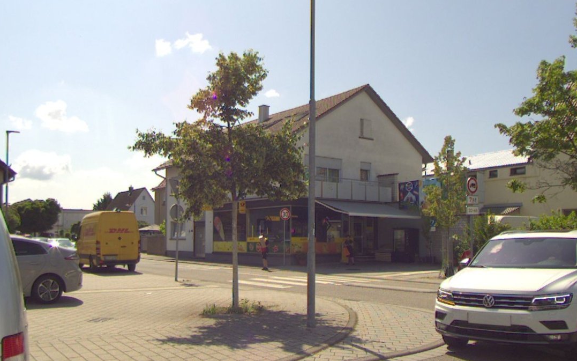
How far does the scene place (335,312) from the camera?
9743 millimetres

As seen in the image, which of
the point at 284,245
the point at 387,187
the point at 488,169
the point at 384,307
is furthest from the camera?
the point at 488,169

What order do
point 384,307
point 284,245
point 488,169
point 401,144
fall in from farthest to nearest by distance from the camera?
point 488,169 → point 401,144 → point 284,245 → point 384,307

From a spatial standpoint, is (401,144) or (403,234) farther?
(401,144)

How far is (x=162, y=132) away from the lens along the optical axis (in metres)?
9.58

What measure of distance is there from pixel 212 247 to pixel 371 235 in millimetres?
10260

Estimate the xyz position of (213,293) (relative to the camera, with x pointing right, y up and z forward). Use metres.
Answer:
(-1.89, -2.71, 12.99)

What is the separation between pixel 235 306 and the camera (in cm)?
1018

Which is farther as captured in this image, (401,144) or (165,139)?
(401,144)

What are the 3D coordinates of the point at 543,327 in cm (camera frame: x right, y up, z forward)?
(313, -175, 669)

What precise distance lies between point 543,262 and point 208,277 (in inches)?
514

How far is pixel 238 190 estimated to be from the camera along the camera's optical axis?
10.5 metres

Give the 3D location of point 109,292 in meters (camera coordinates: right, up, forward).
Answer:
(-4.52, -2.69, 12.80)

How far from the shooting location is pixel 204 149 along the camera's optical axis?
1001cm

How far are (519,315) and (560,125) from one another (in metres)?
17.6

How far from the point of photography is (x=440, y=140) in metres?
22.0

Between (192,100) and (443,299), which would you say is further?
(192,100)

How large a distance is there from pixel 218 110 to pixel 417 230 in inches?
863

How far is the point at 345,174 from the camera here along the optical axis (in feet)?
105

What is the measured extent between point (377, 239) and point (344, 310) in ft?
76.3

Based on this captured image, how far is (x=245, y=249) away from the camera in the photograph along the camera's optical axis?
31.5 metres

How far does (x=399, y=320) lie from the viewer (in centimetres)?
947

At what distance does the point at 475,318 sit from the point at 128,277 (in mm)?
13570
